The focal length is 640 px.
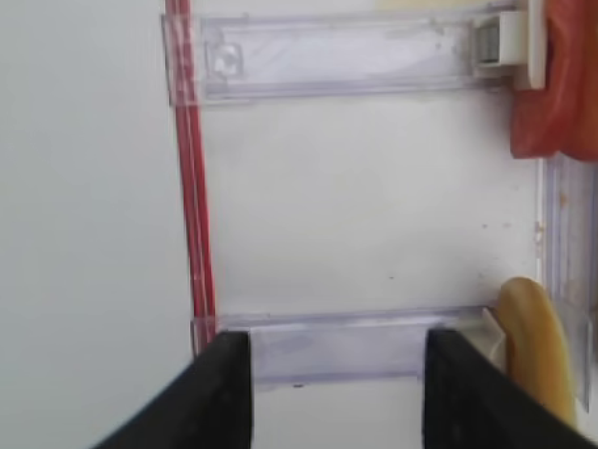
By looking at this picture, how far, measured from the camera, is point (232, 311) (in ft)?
1.02

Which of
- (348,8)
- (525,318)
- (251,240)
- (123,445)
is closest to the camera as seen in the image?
(123,445)

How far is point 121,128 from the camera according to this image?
297 millimetres

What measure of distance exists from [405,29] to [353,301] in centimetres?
12.7

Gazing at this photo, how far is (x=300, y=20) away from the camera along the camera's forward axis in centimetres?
28.4

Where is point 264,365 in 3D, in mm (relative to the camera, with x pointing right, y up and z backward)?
(-17, -69, -317)

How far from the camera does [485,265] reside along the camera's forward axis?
303 millimetres

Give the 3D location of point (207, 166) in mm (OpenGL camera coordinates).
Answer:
(-42, 27, -299)

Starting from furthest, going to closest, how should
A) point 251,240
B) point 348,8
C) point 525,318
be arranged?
1. point 251,240
2. point 348,8
3. point 525,318

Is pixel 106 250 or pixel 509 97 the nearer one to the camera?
pixel 509 97

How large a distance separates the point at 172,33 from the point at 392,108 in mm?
103

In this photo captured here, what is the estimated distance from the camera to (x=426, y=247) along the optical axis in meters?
0.30

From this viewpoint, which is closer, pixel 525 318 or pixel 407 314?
pixel 525 318

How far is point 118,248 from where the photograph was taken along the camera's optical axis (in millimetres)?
308

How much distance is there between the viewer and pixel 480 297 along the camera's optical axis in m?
0.31

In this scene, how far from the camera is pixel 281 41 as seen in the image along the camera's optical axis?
0.29 metres

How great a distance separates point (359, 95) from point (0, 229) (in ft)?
0.58

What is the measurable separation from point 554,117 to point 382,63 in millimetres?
84

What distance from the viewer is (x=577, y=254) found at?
0.30 m

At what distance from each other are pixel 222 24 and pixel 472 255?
0.16 meters

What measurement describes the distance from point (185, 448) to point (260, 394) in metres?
0.25

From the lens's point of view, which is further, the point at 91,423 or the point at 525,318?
the point at 91,423

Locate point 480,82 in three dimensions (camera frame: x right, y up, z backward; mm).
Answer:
(82, 64, -286)
